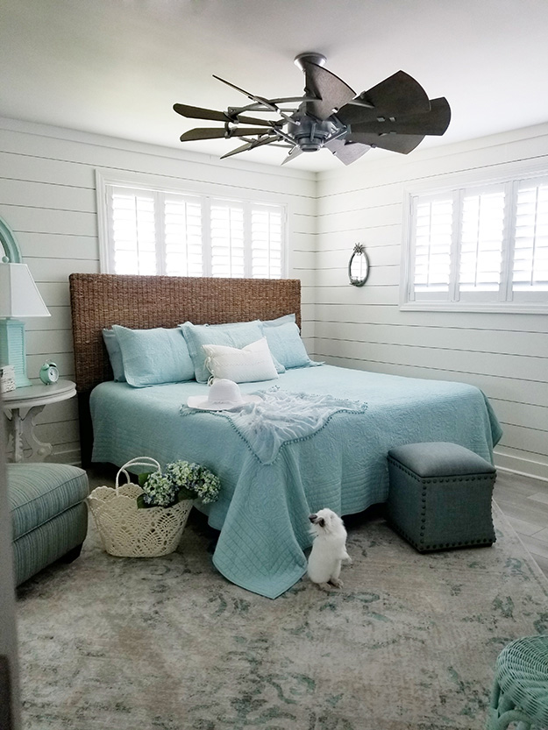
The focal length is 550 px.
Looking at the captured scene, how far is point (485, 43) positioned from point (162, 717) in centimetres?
298

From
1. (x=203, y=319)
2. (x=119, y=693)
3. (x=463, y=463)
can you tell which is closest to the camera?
(x=119, y=693)

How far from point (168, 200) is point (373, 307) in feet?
6.47

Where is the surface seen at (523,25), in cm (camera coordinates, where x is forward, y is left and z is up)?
(235, -107, 145)

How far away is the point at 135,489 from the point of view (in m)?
2.83

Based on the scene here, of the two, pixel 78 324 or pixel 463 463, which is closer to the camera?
pixel 463 463

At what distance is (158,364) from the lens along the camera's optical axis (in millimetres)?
3803

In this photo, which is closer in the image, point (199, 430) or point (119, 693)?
point (119, 693)

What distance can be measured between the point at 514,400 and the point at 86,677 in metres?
3.25

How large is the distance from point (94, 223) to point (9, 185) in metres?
0.61

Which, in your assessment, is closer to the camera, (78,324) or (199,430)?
(199,430)

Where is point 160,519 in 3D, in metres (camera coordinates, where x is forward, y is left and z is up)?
(2.55, 0.53, -0.72)

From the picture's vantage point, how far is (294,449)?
2510mm

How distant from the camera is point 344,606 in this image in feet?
7.21

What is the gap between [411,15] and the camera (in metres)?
2.26

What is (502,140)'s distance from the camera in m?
3.86

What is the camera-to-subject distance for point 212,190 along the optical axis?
462cm

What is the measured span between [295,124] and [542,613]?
7.40ft

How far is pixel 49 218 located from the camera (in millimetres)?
3838

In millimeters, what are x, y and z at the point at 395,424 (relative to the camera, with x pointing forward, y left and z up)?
(2986, -663, -324)

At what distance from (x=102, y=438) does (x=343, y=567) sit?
1.90m

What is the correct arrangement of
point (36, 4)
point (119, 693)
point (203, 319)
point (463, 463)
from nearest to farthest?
point (119, 693), point (36, 4), point (463, 463), point (203, 319)

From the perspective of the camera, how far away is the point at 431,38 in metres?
2.48
